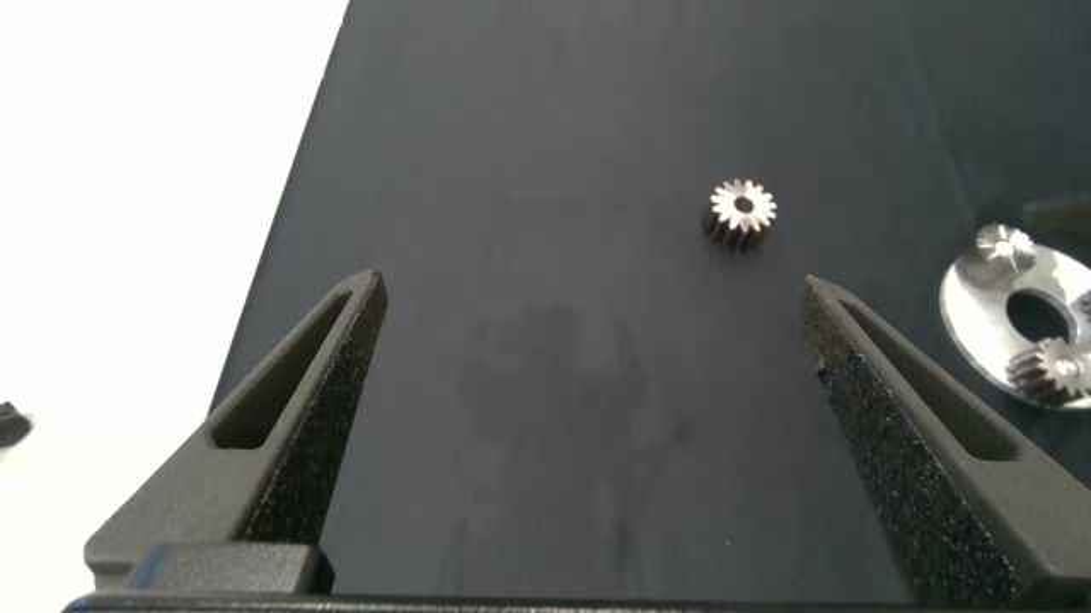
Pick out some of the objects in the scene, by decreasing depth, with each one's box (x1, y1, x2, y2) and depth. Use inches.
1. small metal gear: [702, 179, 777, 252]; 16.6 in
2. round metal plate: [941, 245, 1091, 400]; 16.3 in
3. small metal gear: [960, 225, 1038, 286]; 16.0 in
4. small metal gear: [1007, 337, 1091, 407]; 14.2 in

